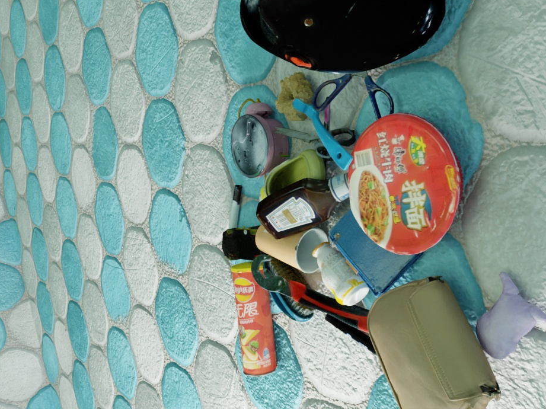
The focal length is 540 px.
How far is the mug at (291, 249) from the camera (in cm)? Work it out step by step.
Edge pixels: (254, 237), (315, 257)
Physical span parallel to the image plane ≈ 11.3 cm
Apparent span = √((315 - 254)² + (257 - 237)²) = 64 px
Depth = focal length × physical span / apparent span = 540 × 11.3 / 64 = 95.3 cm
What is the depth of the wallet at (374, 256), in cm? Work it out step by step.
Edge pixels: (340, 218), (401, 276)
Physical span parallel to the image plane ≈ 12.8 cm
Apparent span = √((401 - 340)² + (276 - 218)²) = 84 px
Depth = focal length × physical span / apparent span = 540 × 12.8 / 84 = 82.3 cm
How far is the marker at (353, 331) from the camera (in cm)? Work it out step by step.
Edge pixels: (325, 315), (374, 350)
Physical span parallel to the image plane ≈ 10.0 cm
Apparent span = √((374 - 325)² + (350 - 315)²) = 60 px
Depth = focal length × physical span / apparent span = 540 × 10.0 / 60 = 90.0 cm
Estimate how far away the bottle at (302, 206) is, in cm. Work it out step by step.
Edge pixels: (261, 224), (347, 185)
Physical span parallel to the image plane ≈ 15.2 cm
Apparent span = √((347 - 261)² + (224 - 185)²) = 94 px
Depth = focal length × physical span / apparent span = 540 × 15.2 / 94 = 87.3 cm
